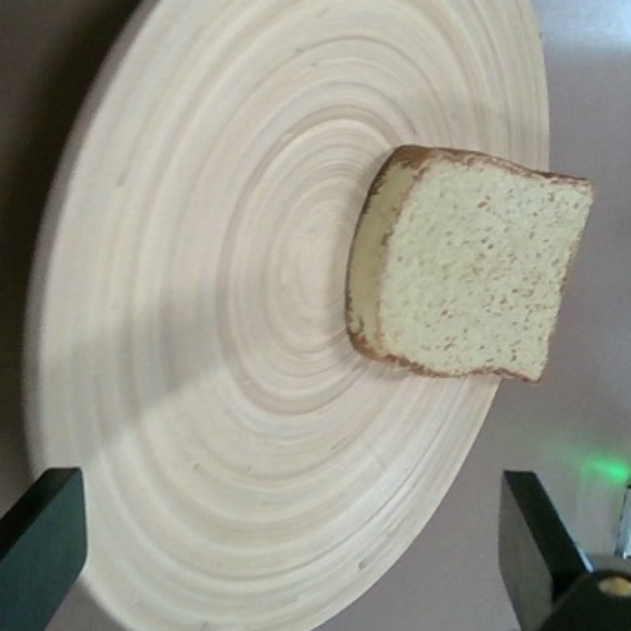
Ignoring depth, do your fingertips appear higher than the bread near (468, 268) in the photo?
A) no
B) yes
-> A
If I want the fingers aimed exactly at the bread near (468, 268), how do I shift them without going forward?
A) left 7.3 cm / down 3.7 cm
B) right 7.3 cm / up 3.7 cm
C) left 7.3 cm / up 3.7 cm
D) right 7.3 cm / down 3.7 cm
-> B
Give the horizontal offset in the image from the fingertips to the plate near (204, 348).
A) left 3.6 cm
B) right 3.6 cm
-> A
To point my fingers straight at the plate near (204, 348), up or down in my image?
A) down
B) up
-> B
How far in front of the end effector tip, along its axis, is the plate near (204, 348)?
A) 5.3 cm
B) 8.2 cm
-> B
